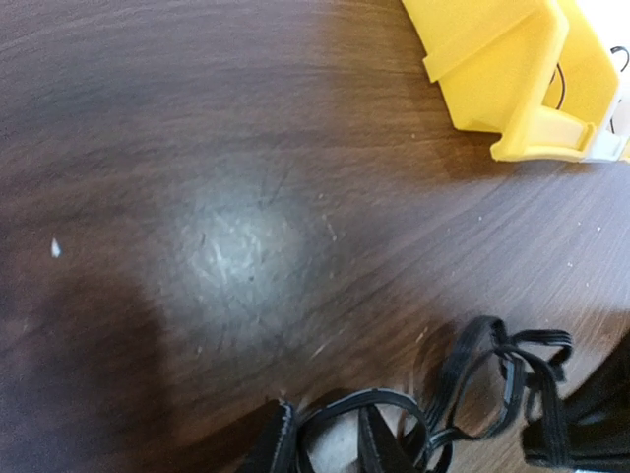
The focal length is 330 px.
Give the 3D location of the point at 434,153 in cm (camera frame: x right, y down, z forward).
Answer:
(5.1, -4.3, 14.3)

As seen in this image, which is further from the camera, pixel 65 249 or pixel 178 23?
pixel 178 23

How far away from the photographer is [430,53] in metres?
0.142

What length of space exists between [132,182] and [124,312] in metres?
0.038

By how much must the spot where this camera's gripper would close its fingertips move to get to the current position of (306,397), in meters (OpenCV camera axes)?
(-0.007, -0.004, 0.006)

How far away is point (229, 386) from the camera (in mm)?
90

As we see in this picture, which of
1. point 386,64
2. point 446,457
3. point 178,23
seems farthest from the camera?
point 386,64

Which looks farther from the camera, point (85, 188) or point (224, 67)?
point (224, 67)

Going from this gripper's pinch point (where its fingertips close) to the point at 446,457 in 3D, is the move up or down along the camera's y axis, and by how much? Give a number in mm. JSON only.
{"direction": "down", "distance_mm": 40}

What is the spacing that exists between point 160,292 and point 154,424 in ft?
0.128

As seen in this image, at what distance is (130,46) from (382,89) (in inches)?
4.16

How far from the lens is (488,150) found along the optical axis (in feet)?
0.542

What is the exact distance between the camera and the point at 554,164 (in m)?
0.210

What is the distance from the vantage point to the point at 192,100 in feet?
0.319

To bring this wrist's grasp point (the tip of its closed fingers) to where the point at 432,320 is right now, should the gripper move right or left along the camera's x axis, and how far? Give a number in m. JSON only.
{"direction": "right", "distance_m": 0.043}

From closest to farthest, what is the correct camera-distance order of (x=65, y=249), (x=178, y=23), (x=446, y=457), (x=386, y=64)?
1. (x=65, y=249)
2. (x=178, y=23)
3. (x=446, y=457)
4. (x=386, y=64)

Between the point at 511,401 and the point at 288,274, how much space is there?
12.8 cm

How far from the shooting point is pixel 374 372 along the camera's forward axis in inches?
4.39

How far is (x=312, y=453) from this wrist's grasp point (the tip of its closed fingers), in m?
0.018

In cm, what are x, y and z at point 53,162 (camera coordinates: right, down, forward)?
(-8.1, -2.5, 7.5)

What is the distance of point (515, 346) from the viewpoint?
0.146 m

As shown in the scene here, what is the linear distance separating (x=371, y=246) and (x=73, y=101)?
0.380 feet

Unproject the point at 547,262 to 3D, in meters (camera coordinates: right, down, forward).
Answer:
(0.144, 0.010, 0.179)

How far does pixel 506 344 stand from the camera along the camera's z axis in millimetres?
141

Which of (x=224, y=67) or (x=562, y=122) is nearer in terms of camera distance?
(x=224, y=67)

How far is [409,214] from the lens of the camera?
0.425ft

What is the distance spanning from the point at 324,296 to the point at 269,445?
52 mm
